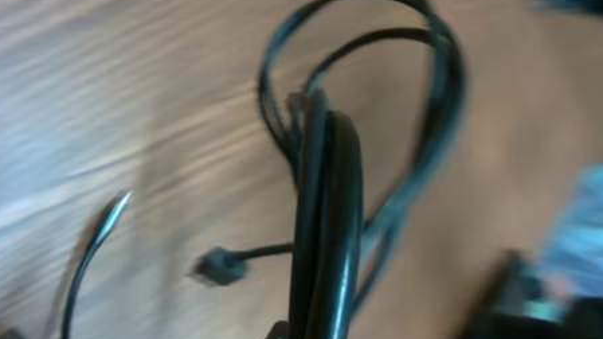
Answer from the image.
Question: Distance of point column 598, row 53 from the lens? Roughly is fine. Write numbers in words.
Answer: Eighty centimetres.

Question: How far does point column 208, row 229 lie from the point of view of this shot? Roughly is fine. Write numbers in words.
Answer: Thirty-four centimetres.

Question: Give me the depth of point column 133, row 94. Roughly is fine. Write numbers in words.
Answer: Thirty-three centimetres.

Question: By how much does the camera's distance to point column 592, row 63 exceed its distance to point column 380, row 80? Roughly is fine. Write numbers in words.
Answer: Thirty-one centimetres.

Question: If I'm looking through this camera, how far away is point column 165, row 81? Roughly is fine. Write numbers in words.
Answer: Thirty-four centimetres.

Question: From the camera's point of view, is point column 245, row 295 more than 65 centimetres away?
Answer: No.

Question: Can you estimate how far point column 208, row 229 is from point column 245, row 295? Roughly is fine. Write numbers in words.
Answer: Six centimetres.

